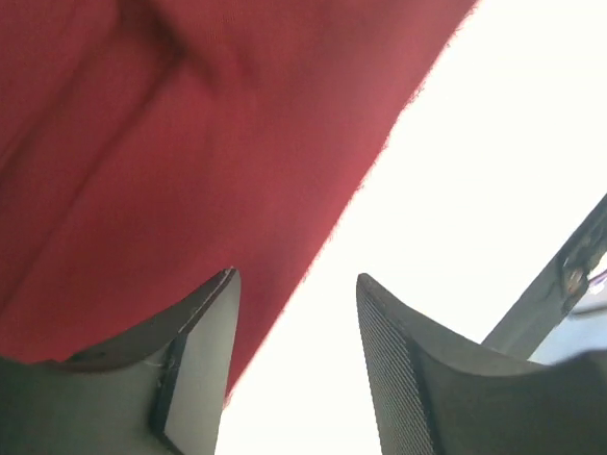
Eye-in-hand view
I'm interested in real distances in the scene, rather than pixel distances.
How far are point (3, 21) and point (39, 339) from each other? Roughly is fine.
11 cm
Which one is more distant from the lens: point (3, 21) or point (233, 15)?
Point (233, 15)
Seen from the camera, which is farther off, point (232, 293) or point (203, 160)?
Point (203, 160)
